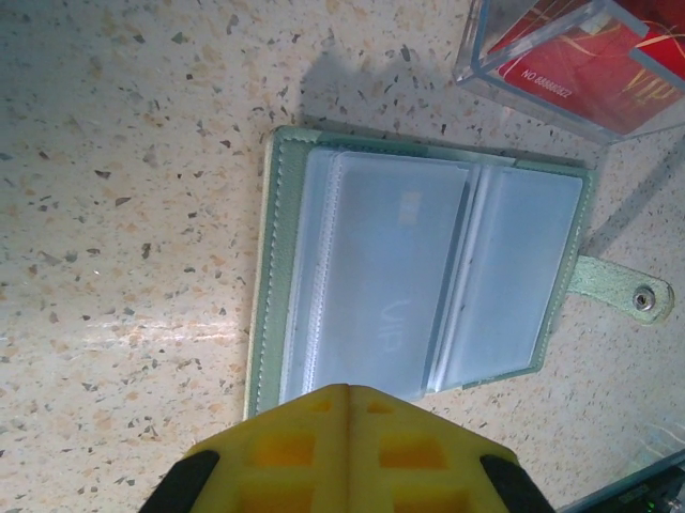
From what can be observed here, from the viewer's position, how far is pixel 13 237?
3.75 inches

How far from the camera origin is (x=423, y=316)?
15.6 cm

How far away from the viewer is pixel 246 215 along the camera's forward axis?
0.12 meters

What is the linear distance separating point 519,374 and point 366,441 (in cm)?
16.6

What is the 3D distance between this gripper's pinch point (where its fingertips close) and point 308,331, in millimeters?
43

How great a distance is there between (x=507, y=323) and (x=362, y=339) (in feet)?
0.26

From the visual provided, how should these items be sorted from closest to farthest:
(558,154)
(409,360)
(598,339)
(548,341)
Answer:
(409,360) < (558,154) < (548,341) < (598,339)

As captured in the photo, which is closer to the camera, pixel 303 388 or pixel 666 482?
pixel 303 388

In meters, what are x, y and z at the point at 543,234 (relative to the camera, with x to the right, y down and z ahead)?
(0.087, -0.009, 0.180)

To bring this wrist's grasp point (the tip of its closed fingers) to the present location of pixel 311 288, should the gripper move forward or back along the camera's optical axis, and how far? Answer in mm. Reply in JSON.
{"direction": "forward", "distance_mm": 35}

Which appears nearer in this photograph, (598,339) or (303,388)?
(303,388)

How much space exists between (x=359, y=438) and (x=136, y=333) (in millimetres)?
77

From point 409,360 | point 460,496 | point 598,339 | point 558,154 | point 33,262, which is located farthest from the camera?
point 598,339

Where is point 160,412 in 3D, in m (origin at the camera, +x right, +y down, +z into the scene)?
(-0.056, 0.048, 0.127)

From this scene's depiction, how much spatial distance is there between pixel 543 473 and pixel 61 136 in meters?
0.32

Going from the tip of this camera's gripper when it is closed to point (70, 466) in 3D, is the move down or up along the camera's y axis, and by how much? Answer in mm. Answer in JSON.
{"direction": "down", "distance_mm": 26}

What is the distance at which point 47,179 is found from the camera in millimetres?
95

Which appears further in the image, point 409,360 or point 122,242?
point 409,360

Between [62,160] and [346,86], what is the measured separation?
7.7 cm

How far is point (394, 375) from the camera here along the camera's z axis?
15.8cm

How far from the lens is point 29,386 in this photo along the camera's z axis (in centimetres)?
10.6

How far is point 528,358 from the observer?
0.20 meters

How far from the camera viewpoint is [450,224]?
0.487ft

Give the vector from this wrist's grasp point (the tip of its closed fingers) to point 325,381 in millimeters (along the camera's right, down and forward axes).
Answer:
(-7, 8, 49)

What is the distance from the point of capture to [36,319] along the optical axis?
0.10 m

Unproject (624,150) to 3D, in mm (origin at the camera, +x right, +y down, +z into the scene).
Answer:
(140, -52, 204)

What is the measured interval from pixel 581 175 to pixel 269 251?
0.484 ft
